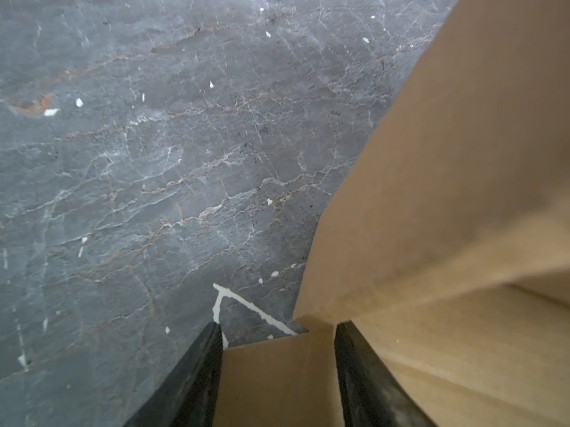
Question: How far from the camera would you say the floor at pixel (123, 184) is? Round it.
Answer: Approx. 5 inches

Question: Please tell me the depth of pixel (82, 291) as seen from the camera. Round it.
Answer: Approx. 4 inches

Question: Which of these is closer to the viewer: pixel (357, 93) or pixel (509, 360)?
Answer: Pixel (509, 360)

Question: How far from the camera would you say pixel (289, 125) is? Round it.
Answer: Approx. 6 inches

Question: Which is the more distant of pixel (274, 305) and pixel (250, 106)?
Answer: Pixel (250, 106)

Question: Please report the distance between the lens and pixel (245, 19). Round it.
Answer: Approx. 6 inches

